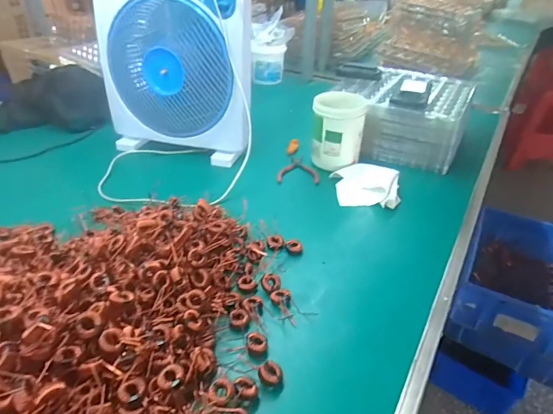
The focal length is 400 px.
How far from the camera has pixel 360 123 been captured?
2.551 feet

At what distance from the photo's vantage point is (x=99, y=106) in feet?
3.298

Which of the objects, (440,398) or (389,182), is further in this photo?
(440,398)

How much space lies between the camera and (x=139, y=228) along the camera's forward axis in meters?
0.574

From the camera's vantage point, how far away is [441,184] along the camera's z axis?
78.6cm

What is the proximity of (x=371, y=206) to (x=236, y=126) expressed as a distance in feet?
1.039

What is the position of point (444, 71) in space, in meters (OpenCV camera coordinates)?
(0.492, -0.399, 1.162)

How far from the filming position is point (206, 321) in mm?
461

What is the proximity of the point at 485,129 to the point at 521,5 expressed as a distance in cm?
173.6

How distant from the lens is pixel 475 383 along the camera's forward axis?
1111mm

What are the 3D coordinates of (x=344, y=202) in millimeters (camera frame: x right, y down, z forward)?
(124, -8, 720)

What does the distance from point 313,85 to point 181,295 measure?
1002 mm

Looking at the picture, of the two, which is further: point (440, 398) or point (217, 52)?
point (440, 398)

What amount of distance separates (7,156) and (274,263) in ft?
2.483

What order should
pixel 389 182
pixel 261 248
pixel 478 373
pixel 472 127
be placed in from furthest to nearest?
pixel 478 373, pixel 472 127, pixel 389 182, pixel 261 248

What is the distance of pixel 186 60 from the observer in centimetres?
76.4

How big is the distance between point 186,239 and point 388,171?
0.438 m

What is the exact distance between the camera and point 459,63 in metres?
1.157

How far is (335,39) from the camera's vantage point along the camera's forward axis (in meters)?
1.380

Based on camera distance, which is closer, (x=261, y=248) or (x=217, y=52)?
(x=261, y=248)

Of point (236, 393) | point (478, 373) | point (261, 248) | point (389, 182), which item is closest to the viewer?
point (236, 393)

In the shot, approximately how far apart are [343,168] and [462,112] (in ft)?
0.833

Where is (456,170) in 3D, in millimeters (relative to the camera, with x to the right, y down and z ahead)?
(370, -75, 814)
